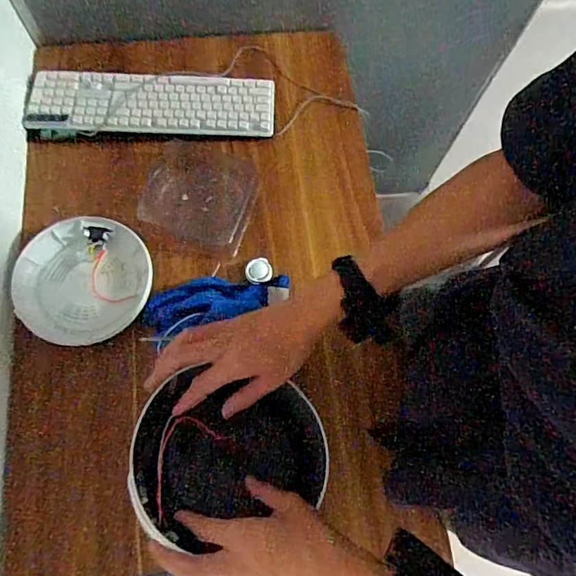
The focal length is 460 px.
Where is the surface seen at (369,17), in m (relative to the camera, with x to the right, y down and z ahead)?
(0.148, -0.487, 0.828)

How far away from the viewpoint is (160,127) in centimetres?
82.8

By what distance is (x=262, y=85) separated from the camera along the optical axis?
858 millimetres

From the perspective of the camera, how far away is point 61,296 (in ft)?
2.330

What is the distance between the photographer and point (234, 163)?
0.808 meters

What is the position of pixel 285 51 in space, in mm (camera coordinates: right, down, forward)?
(-5, -488, 950)

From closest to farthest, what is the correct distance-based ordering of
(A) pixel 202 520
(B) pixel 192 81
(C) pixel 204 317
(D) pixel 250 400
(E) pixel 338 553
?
(E) pixel 338 553 < (A) pixel 202 520 < (D) pixel 250 400 < (C) pixel 204 317 < (B) pixel 192 81

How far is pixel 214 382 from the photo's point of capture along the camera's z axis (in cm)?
46.8

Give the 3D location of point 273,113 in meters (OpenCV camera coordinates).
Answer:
(-0.026, -0.319, 0.839)

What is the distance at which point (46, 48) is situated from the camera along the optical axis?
937 millimetres

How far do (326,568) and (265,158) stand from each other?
24.97 inches

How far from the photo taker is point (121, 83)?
0.860m

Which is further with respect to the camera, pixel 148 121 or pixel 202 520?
pixel 148 121

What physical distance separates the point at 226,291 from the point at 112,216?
0.268m

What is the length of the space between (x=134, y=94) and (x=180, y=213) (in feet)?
0.867

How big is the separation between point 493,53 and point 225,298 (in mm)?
851

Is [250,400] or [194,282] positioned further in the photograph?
[194,282]

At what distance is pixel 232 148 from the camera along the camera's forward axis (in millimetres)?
819

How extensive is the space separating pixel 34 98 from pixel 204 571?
2.764 feet

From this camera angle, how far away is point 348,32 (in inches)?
33.94

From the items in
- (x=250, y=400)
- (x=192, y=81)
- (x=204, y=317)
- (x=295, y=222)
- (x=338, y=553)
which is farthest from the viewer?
(x=192, y=81)

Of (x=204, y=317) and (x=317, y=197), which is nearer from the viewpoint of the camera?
(x=204, y=317)

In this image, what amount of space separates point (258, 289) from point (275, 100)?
0.391 m
